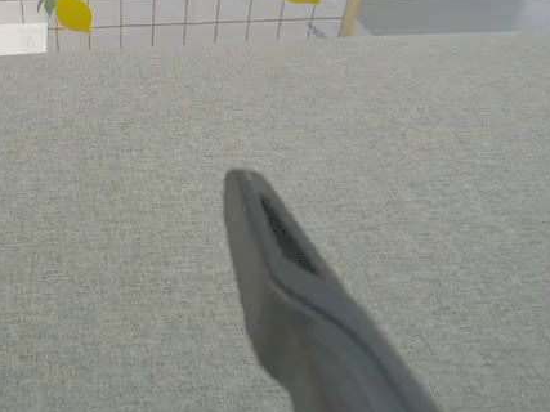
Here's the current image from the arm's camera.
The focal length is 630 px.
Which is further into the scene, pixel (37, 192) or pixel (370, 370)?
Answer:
Pixel (37, 192)
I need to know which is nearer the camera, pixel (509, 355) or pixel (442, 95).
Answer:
Pixel (509, 355)
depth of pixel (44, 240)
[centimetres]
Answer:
Roughly 26.5 centimeters
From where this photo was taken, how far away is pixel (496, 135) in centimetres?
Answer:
Roughly 38.5 centimeters
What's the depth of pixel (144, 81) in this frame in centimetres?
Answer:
Roughly 38.8 centimeters
